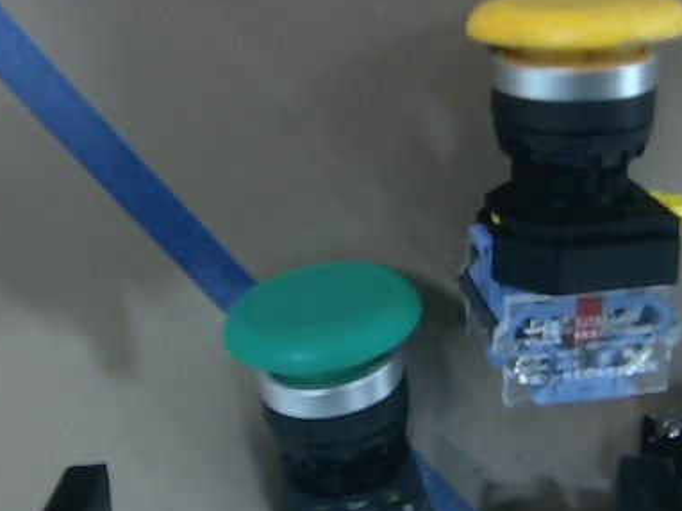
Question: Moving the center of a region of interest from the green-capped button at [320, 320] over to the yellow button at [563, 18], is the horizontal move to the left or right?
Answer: right

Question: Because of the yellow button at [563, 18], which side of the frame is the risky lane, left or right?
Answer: right

